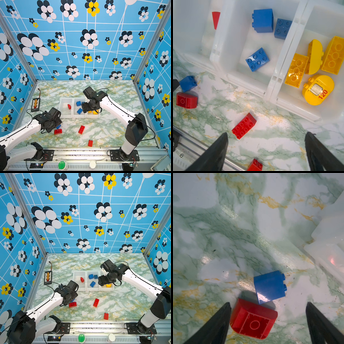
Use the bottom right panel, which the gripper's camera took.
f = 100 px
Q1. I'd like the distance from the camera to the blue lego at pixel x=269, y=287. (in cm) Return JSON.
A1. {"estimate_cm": 12.8}

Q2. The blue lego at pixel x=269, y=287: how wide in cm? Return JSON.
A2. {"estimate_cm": 3.9}

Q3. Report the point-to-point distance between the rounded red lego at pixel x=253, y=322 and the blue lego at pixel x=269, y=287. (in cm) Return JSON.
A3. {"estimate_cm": 4.8}

